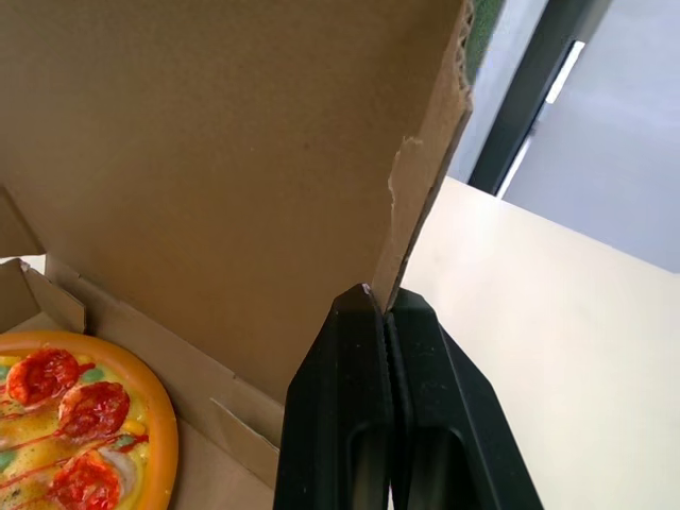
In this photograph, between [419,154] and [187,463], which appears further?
[187,463]

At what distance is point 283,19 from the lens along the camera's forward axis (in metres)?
0.090

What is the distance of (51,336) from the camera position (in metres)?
0.223

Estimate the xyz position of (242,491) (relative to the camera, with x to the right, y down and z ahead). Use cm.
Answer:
(-4.9, 11.8, 20.7)

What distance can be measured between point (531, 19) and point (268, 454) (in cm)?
76.8

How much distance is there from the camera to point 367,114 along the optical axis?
9.2 cm

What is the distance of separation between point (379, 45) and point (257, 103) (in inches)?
1.66

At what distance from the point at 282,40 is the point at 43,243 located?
0.214m

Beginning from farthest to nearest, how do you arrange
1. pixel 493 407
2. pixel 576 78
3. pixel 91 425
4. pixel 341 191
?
pixel 576 78 > pixel 91 425 > pixel 341 191 > pixel 493 407

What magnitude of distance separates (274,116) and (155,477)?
17.5 centimetres

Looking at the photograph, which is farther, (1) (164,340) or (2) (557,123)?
(2) (557,123)

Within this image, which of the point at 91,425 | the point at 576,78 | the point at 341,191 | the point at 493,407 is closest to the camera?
the point at 493,407

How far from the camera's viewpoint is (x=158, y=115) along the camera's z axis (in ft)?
0.429

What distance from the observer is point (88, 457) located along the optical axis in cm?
18.9

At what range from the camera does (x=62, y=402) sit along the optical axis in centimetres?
20.9

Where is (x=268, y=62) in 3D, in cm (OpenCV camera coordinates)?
(-1.7, -4.6, 9.9)

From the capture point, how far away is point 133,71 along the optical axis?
0.411 feet

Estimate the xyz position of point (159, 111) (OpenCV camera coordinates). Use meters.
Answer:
(-0.057, -0.045, 0.129)

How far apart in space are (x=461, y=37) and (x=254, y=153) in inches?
2.85

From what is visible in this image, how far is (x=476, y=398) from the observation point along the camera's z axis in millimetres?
63

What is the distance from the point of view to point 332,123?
0.099 metres

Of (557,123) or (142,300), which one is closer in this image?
(142,300)

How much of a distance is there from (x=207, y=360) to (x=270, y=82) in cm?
16.4
